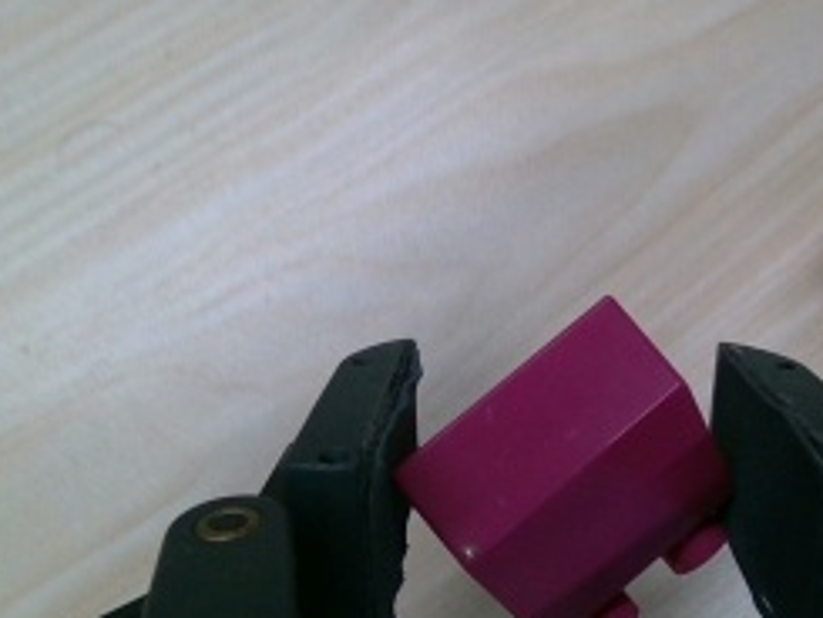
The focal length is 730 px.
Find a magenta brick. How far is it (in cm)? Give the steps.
Location: (566, 488)
Edge pixels: (477, 577), (689, 401)
Apparent span = √((689 - 477)² + (577 - 401)²) = 276 px
True span ≈ 3.3 cm
Distance from the camera = focal length · true span / apparent span = 730 · 3.3 / 276 = 8.7 cm
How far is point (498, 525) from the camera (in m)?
0.085
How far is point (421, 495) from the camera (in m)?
0.089
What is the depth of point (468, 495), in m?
0.087
